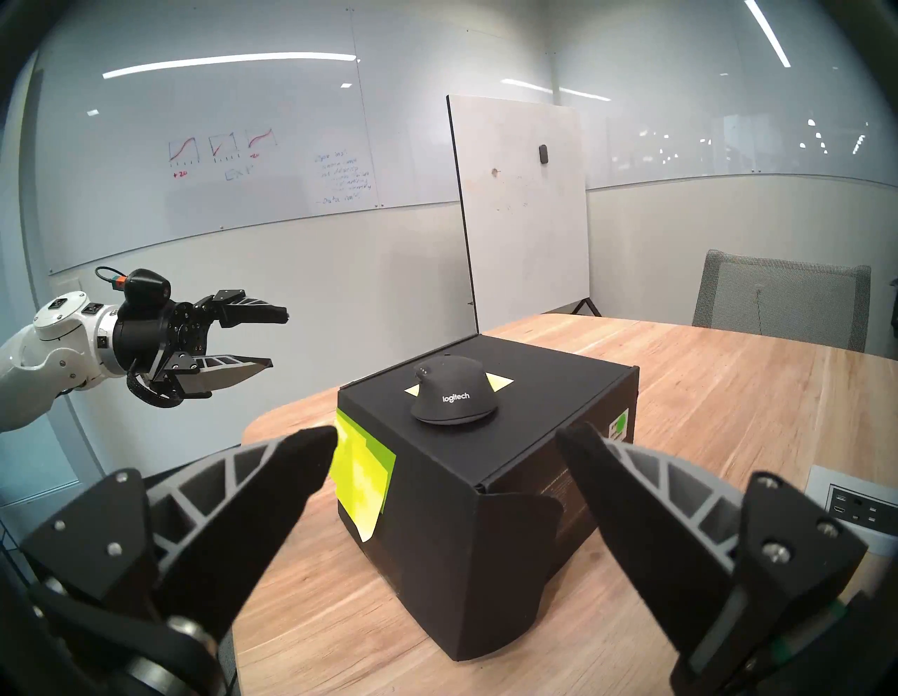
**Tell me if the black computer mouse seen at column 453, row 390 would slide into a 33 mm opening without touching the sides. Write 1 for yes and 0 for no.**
0

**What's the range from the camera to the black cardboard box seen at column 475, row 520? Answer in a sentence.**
The distance from the camera to the black cardboard box seen at column 475, row 520 is 195 mm.

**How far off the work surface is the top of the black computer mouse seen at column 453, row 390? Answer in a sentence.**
The top of the black computer mouse seen at column 453, row 390 is 194 mm above the work surface.

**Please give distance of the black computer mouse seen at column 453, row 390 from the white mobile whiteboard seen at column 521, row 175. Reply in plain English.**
Straight-line distance, the black computer mouse seen at column 453, row 390 to the white mobile whiteboard seen at column 521, row 175: 2297 mm.

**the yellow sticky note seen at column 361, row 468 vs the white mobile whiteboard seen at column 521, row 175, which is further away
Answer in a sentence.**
Comparing the yellow sticky note seen at column 361, row 468 with the white mobile whiteboard seen at column 521, row 175, the object at greater depth is the white mobile whiteboard.

